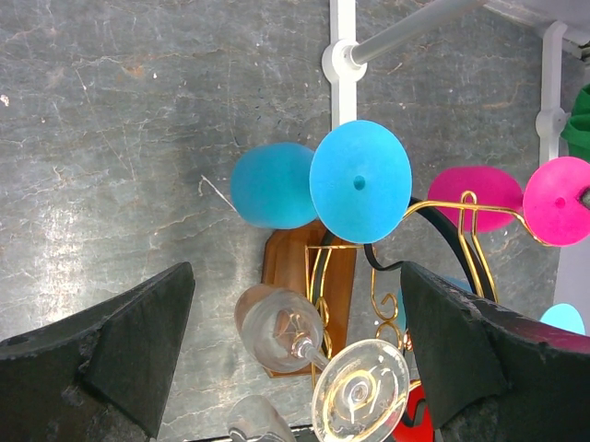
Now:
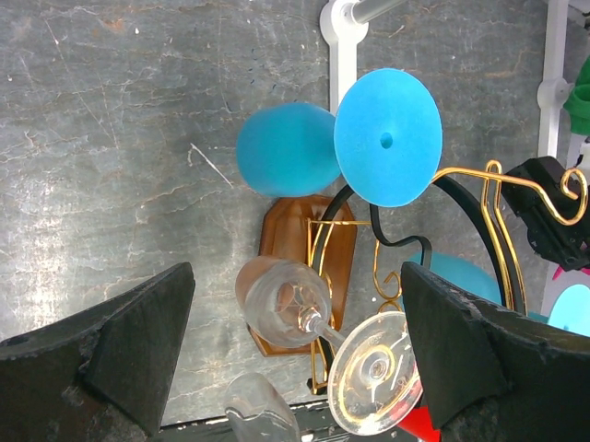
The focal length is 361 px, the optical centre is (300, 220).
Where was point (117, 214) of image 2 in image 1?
[132, 240]
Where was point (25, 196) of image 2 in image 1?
[51, 224]
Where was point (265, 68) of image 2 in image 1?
[270, 105]
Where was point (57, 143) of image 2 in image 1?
[81, 176]
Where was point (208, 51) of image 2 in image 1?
[219, 91]
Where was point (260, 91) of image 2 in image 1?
[266, 126]
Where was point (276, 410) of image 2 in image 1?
[278, 432]
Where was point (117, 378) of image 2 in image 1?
on the gripper
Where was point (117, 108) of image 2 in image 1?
[135, 144]
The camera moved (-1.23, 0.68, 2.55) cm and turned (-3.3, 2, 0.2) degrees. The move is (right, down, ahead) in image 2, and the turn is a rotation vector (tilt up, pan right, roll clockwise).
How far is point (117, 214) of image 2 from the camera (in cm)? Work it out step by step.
In image 1: (132, 240)
Lens distortion: small
Without the rotation = (132, 240) rotated by (3.3, -2, -0.2) degrees = (117, 220)
Disparity in y = 220 - 214 = 6 px, too small to triangulate
Depth ≈ 37.3 cm
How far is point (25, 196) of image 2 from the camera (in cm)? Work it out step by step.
In image 1: (51, 224)
Lens distortion: small
Without the rotation = (51, 224) rotated by (3.3, -2, -0.2) degrees = (32, 204)
Disparity in y = 204 - 196 = 8 px, too small to triangulate
Depth ≈ 33.6 cm
